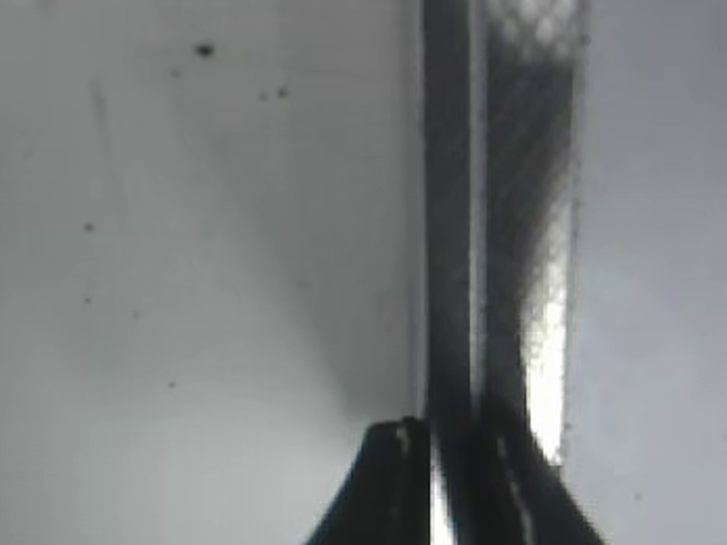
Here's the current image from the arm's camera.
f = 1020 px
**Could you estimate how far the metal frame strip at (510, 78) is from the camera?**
0.102 meters, roughly.

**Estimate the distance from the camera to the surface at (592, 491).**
Its depth is about 0.125 meters.

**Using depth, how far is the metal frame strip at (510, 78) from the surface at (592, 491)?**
approx 0.053 meters

